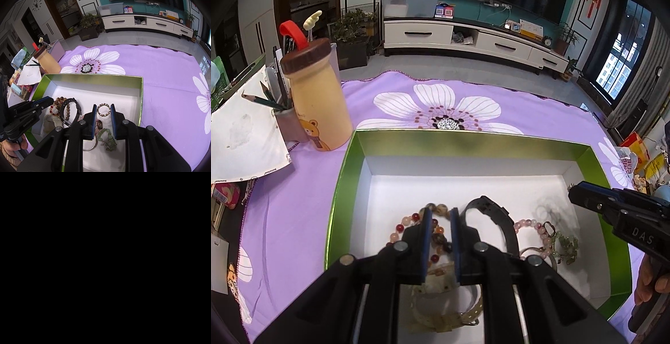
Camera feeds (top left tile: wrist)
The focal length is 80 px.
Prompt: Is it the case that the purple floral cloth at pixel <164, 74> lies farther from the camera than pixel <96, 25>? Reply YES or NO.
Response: NO

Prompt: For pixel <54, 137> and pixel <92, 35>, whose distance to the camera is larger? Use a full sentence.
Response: Checking pixel <54, 137> against pixel <92, 35>, the farther from the camera turns out to be pixel <92, 35>.

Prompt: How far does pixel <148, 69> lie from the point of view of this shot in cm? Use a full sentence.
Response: The distance from the camera to pixel <148, 69> is 21.0 cm.

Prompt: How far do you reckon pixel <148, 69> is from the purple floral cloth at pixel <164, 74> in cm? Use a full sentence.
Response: The purple floral cloth at pixel <164, 74> lies at a distance from pixel <148, 69> of about 5.4 cm.

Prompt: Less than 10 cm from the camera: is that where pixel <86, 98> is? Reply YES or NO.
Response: NO

